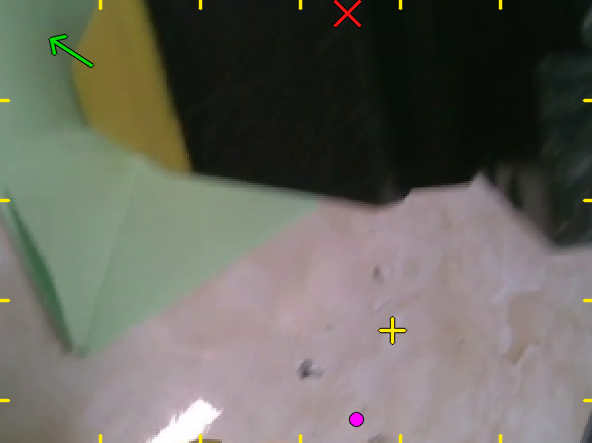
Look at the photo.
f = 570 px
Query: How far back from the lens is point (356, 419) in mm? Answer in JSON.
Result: {"estimate_mm": 168}
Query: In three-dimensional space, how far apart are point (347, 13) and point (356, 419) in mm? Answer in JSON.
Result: {"estimate_mm": 127}
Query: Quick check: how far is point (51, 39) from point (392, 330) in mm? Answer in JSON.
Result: {"estimate_mm": 131}
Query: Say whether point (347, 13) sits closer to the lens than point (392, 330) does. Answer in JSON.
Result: {"estimate": true}
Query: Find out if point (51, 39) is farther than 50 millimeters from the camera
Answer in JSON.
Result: {"estimate": true}
